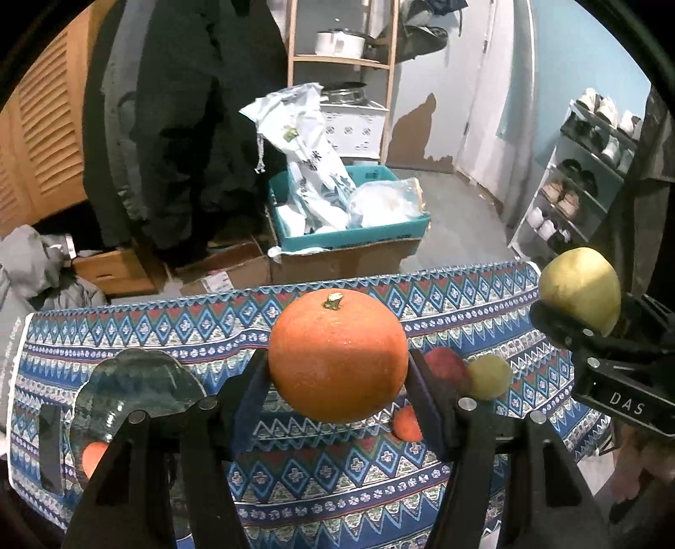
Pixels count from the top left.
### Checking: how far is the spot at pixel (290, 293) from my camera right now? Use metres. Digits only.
0.36

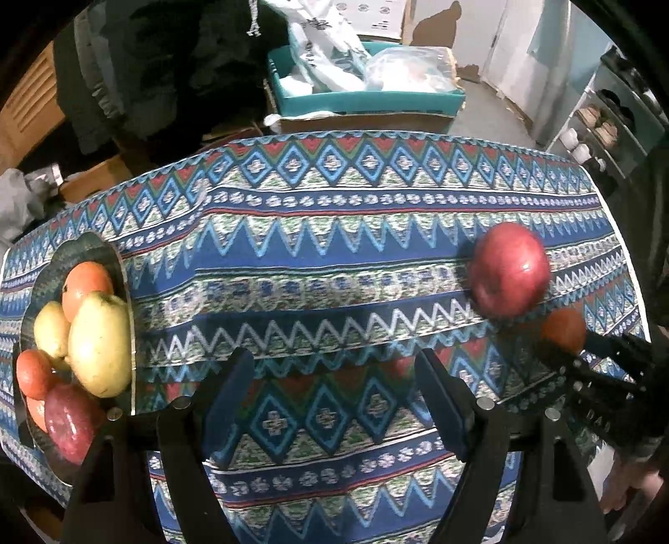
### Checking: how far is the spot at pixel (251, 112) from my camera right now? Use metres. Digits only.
0.57

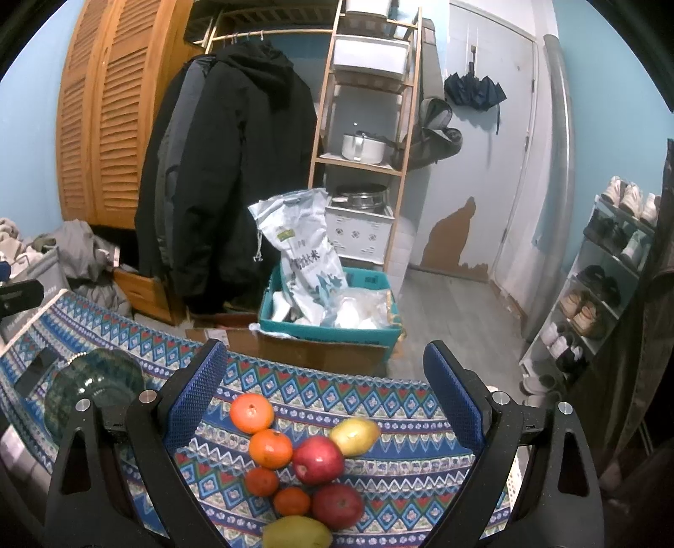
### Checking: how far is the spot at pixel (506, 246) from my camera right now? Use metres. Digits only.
1.52

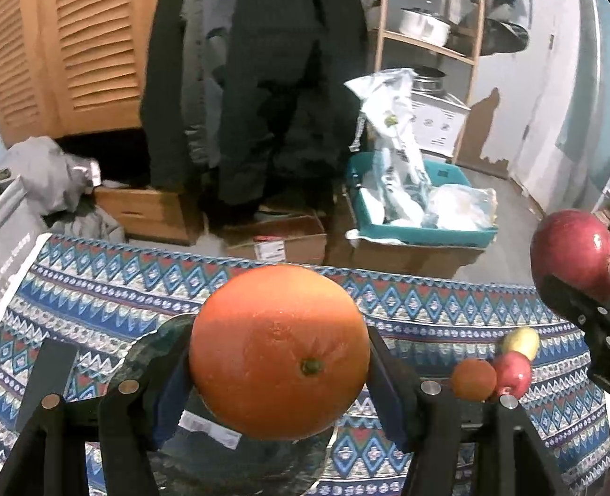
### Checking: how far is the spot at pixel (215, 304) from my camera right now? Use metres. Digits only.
0.09

